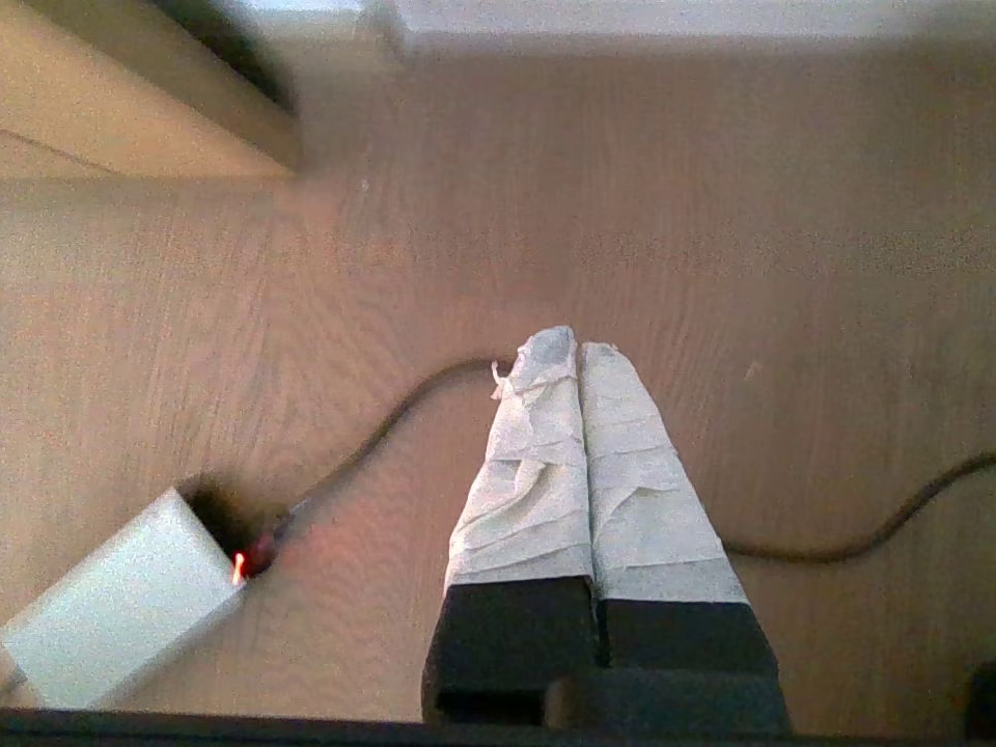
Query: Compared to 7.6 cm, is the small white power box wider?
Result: Yes
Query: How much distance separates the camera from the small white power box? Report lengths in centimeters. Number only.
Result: 56.7
